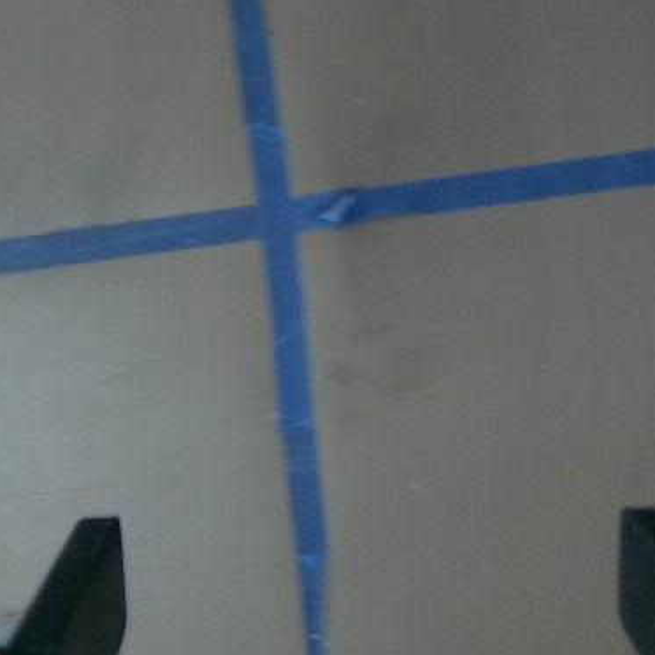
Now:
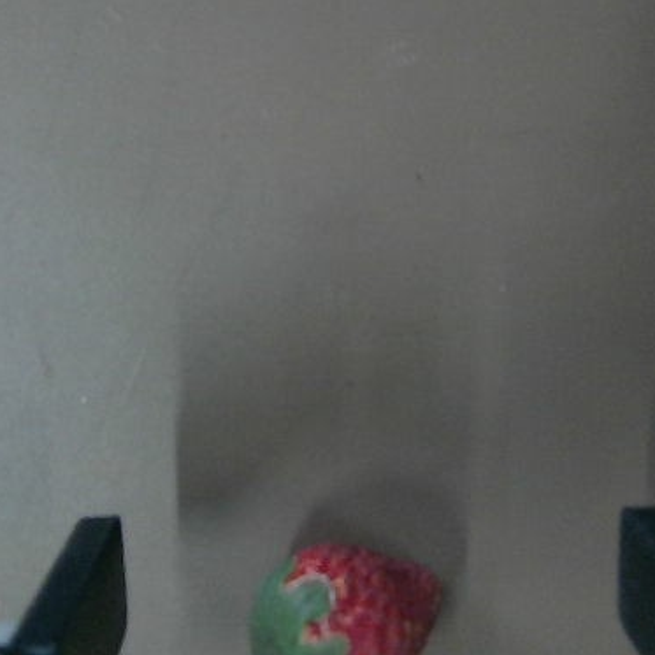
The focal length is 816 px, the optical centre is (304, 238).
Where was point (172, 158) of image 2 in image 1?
[603, 449]
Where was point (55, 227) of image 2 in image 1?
[535, 504]
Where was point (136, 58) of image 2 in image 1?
[572, 395]
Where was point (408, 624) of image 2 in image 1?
out of view
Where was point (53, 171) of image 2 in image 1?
[530, 471]
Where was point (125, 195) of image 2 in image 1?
[576, 477]
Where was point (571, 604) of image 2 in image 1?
out of view
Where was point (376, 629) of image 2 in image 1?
out of view
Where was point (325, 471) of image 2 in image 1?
out of view
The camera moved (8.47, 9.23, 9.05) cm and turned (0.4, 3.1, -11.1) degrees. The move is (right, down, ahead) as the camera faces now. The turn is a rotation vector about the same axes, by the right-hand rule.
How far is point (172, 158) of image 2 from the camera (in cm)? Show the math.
Match in image 1: (603, 449)
Lens distortion: small
With the camera's turn undone = (603, 449) rotated by (-0.4, -3.1, 11.1) degrees = (509, 500)
Disparity in y = 500 − 158 = 342 px
Pixels from centre = 500 − 238 = 262 px
Depth = (focal length × move down − pixels from centre × move ahead) / disparity = (816 × 9.23 − 262 × 9.05) / 342 = (7531.68 − 2371.1) / 342 = 5160.58 / 342 = 15.1 cm
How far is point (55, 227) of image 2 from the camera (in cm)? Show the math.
Match in image 1: (535, 504)
Lens distortion: small
With the camera's turn undone = (535, 504) rotated by (-0.4, -3.1, 11.1) degrees = (434, 542)
Disparity in x = 434 − 55 = 379 px
Pixels from centre = 434 − 304 = 130 px
Depth = (focal length × move right − pixels from centre × move ahead) / disparity = (816 × 8.47 − 130 × 9.05) / 379 = (6911.52 − 1176.5) / 379 = 5735.02 / 379 = 15.1 cm
